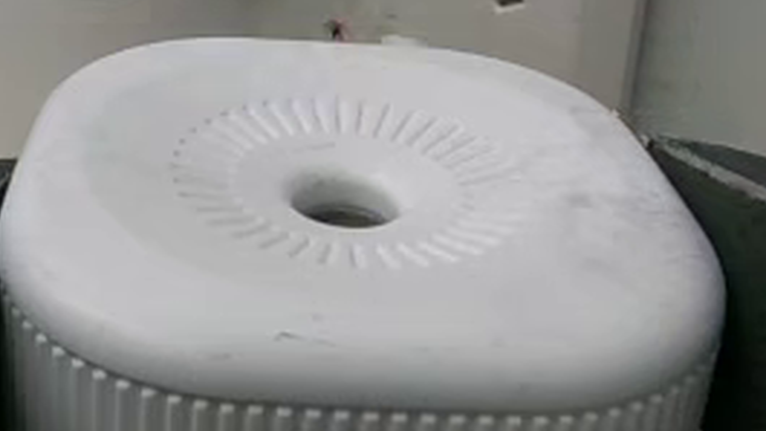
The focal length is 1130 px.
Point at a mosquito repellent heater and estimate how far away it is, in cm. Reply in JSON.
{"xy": [356, 334], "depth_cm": 7.1}
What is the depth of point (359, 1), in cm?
23.3
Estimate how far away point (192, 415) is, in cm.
7.1
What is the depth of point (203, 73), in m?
0.11
